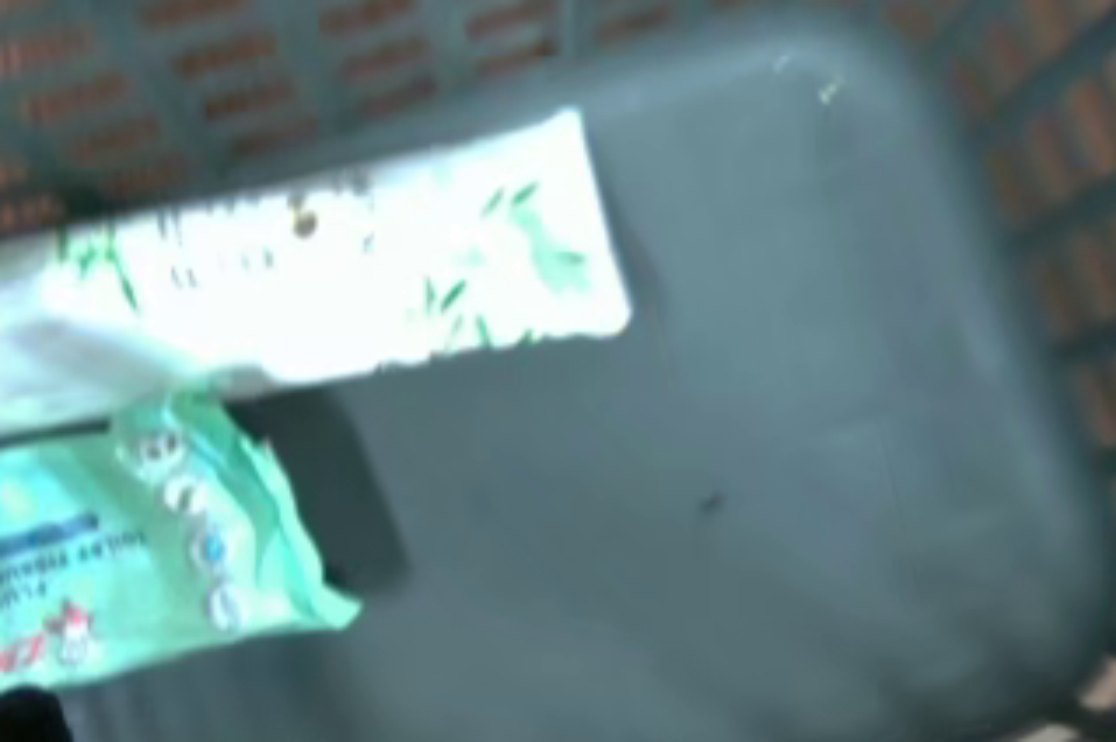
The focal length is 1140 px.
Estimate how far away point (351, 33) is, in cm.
27.6
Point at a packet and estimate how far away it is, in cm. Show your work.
Location: (75, 558)
Edges: (46, 442), (106, 676)
Apparent span = √((106 − 46)² + (676 − 442)²) = 242 px
Physical span ≈ 6.2 cm
Distance from the camera = focal length × physical span ÷ apparent span = 1140 × 6.2 ÷ 242 = 29.2 cm
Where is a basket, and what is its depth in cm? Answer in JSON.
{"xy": [998, 257], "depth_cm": 34.7}
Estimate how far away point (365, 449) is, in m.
0.33
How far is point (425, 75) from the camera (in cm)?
30.9
